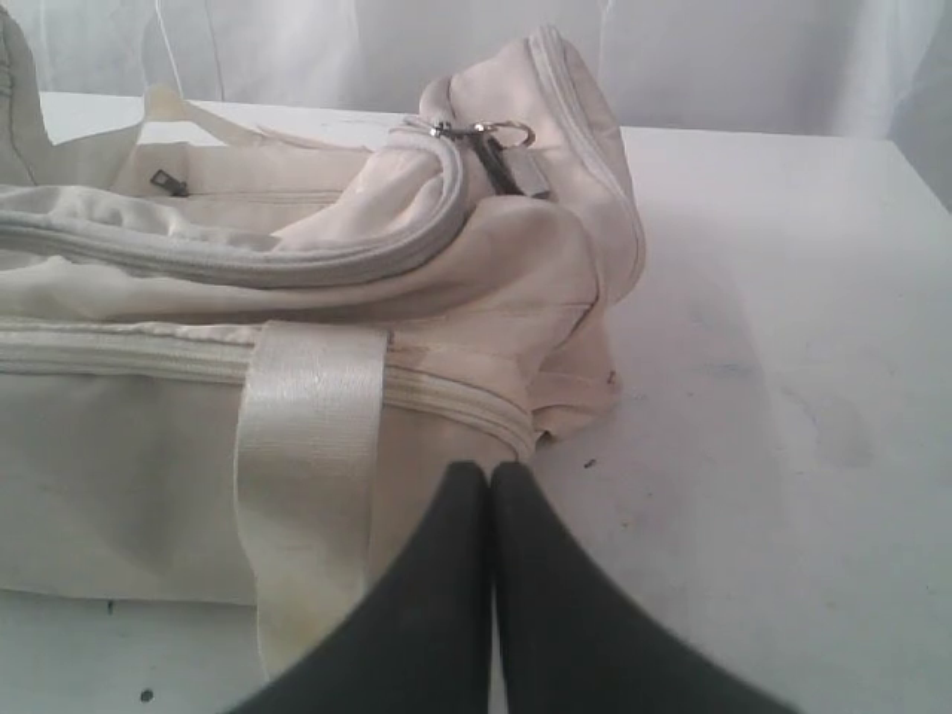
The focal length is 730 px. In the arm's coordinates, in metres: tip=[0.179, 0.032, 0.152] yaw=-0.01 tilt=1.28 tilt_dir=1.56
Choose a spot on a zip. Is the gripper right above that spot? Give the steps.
Zip: pixel (34, 348)
Going straight down, the gripper lands: below the picture
Offset right in the picture: about -0.129 m
Offset up in the picture: about 0.095 m
Picture right, in the arm's axes = (cos(yaw), sin(yaw)) = (cos(-0.01), sin(-0.01)) = (1.000, -0.010)
Picture up, in the arm's axes = (-sin(yaw), cos(yaw)) = (0.010, 1.000)
Move = offset right * picture right + offset up * picture up = -0.129 * (1.000, -0.010) + 0.095 * (0.010, 1.000) = (-0.128, 0.096) m
Target = tip + move = (0.179, 0.032) + (-0.128, 0.096) = (0.051, 0.128) m
Length of the move = sqrt((-0.128)^2 + 0.096^2) = 0.160 m
Lined up (within 0.02 m)? 0.160 >= 0.02, so no
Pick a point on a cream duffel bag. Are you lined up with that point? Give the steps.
Cream duffel bag: pixel (262, 327)
Going straight down, the gripper lands: below the picture
Offset right in the picture: about -0.065 m
Offset up in the picture: about 0.104 m
Picture right, in the arm's axes = (cos(yaw), sin(yaw)) = (cos(-0.01), sin(-0.01)) = (1.000, -0.010)
Picture up, in the arm's axes = (-sin(yaw), cos(yaw)) = (0.010, 1.000)
Move = offset right * picture right + offset up * picture up = -0.065 * (1.000, -0.010) + 0.104 * (0.010, 1.000) = (-0.064, 0.105) m
Target = tip + move = (0.179, 0.032) + (-0.064, 0.105) = (0.115, 0.137) m
Length of the move = sqrt((-0.064)^2 + 0.105^2) = 0.123 m
Lined up (within 0.02 m)? 0.123 >= 0.02, so no
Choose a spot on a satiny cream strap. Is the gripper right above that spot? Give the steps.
Satiny cream strap: pixel (308, 423)
Going straight down, the gripper lands: below the picture
Offset right in the picture: about -0.045 m
Offset up in the picture: about 0.070 m
Picture right, in the arm's axes = (cos(yaw), sin(yaw)) = (cos(-0.01), sin(-0.01)) = (1.000, -0.010)
Picture up, in the arm's axes = (-sin(yaw), cos(yaw)) = (0.010, 1.000)
Move = offset right * picture right + offset up * picture up = -0.045 * (1.000, -0.010) + 0.070 * (0.010, 1.000) = (-0.044, 0.070) m
Target = tip + move = (0.179, 0.032) + (-0.044, 0.070) = (0.135, 0.102) m
Length of the move = sqrt((-0.044)^2 + 0.070^2) = 0.083 m
Lined up (within 0.02 m)? 0.083 >= 0.02, so no
